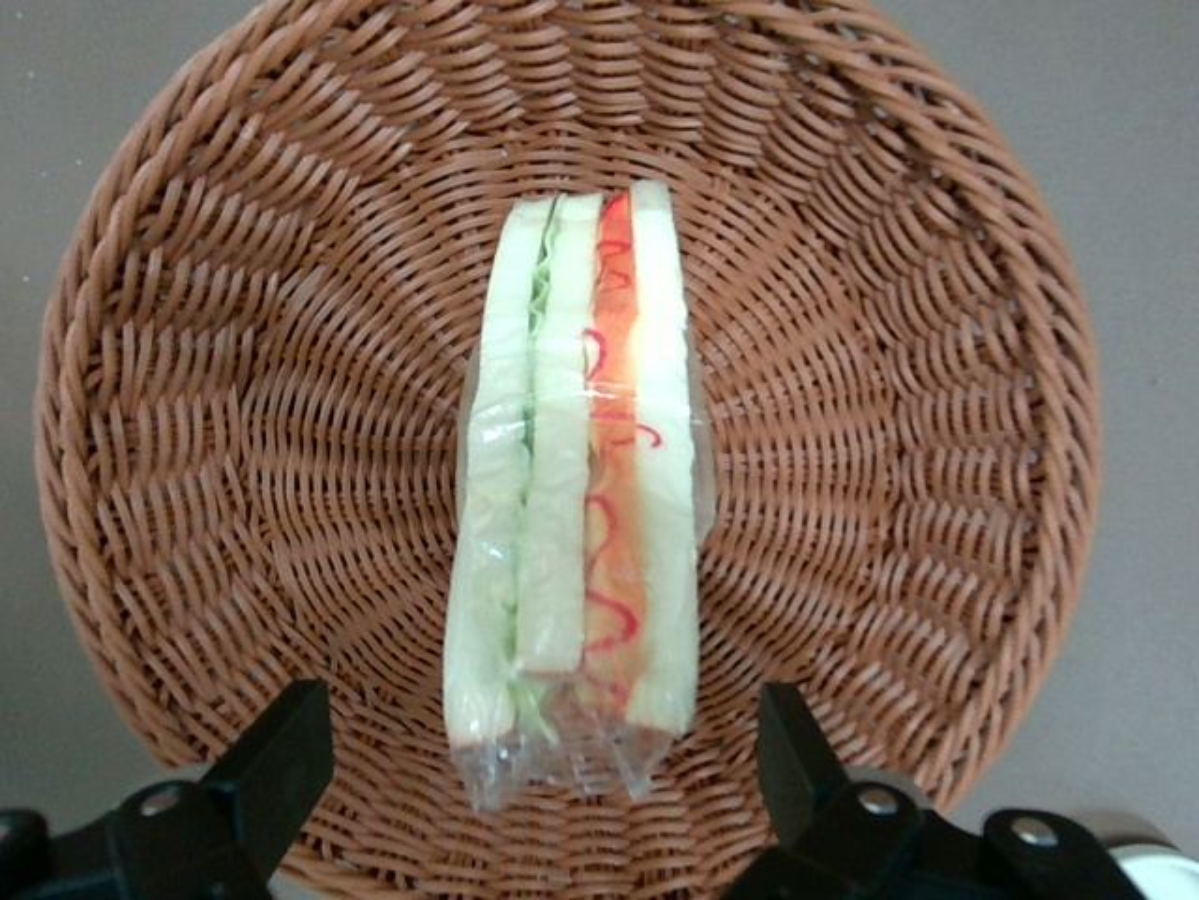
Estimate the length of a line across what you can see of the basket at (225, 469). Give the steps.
Real span ≈ 29.2 cm
Edge pixels: (34, 450), (1098, 450)
Span in pixels = 1098 - 34 = 1064 px
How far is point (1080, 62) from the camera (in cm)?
23.2
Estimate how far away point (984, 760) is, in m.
0.205
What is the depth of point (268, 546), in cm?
25.0
